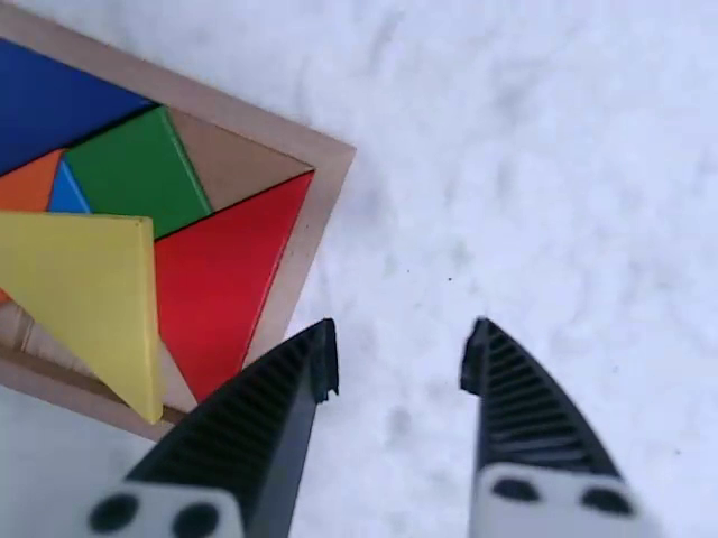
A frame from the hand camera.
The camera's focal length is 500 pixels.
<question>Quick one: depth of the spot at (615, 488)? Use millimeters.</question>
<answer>77 millimeters</answer>
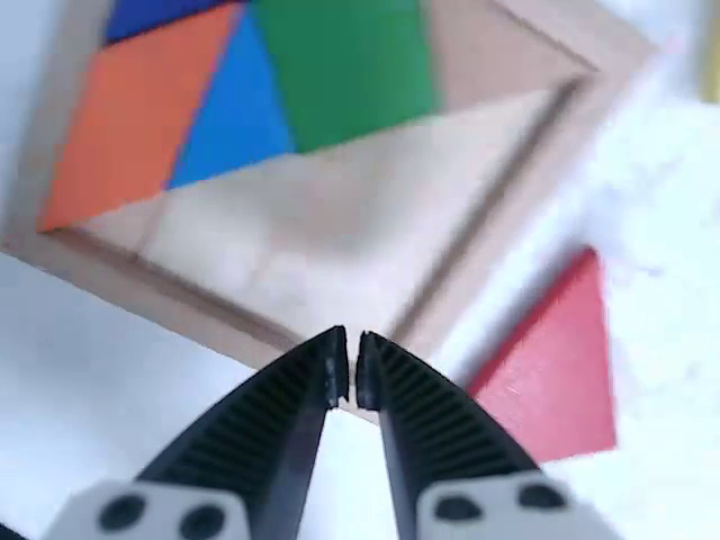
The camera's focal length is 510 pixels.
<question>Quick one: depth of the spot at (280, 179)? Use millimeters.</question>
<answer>134 millimeters</answer>
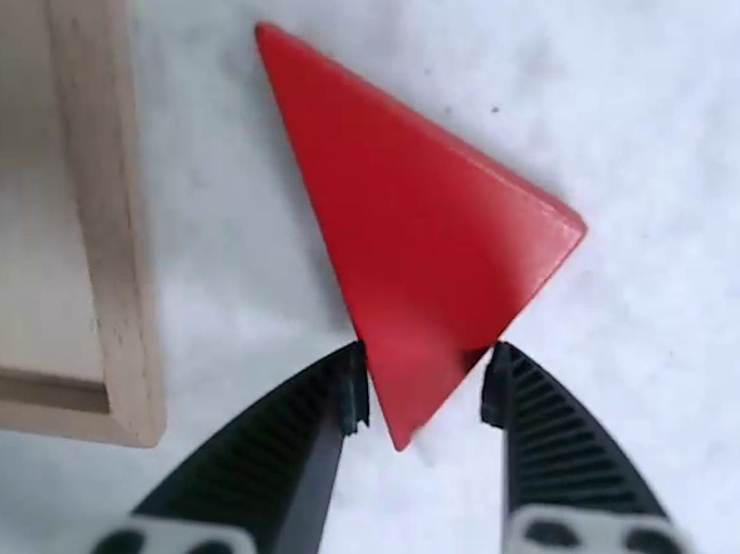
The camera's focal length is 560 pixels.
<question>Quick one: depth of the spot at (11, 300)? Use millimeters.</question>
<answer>134 millimeters</answer>
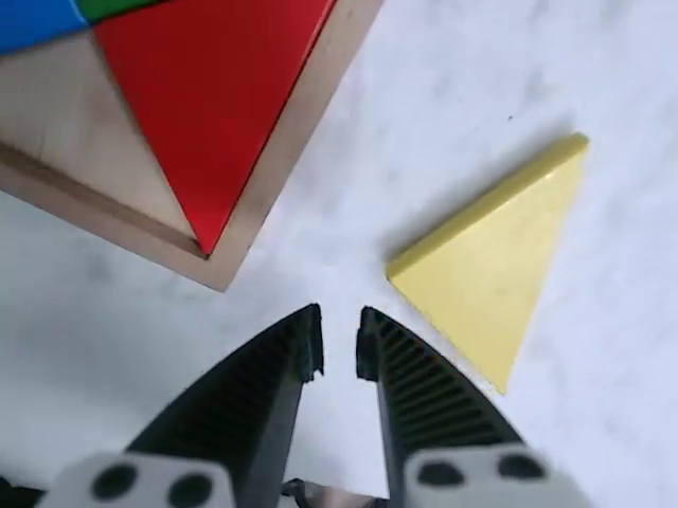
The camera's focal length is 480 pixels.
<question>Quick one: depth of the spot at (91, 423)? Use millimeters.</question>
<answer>206 millimeters</answer>
